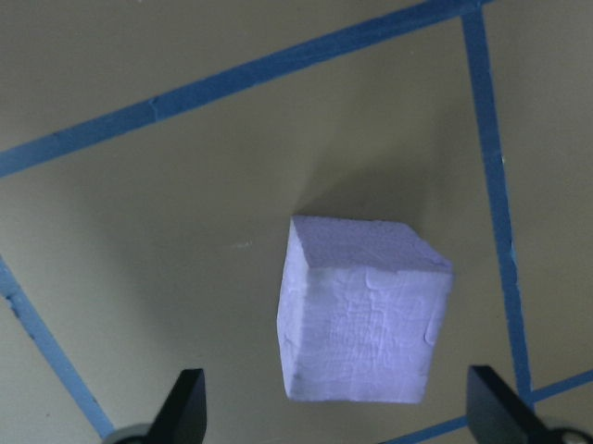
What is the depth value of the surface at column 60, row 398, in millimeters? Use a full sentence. From where the picture was taken, the surface at column 60, row 398 is about 228 mm away.
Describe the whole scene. A single pale purple block sits on a plain greyish-brown surface marked with strips of blue tape. The dark tips of a gripper show at the bottom left and bottom right edges of the view.
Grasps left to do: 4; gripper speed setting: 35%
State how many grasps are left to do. 4 grasps
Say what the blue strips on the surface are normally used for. Tape like this is normally used for marking out areas or sticking things down.
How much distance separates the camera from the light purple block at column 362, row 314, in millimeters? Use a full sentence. From the look of it, the light purple block at column 362, row 314 is 161 mm from the camera.
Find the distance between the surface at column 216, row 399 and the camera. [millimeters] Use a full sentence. Measured from the camera, the surface at column 216, row 399 is 241 mm away.
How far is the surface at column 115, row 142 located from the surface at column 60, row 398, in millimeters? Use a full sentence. The distance separating the surface at column 115, row 142 and the surface at column 60, row 398 is roughly 145 mm.
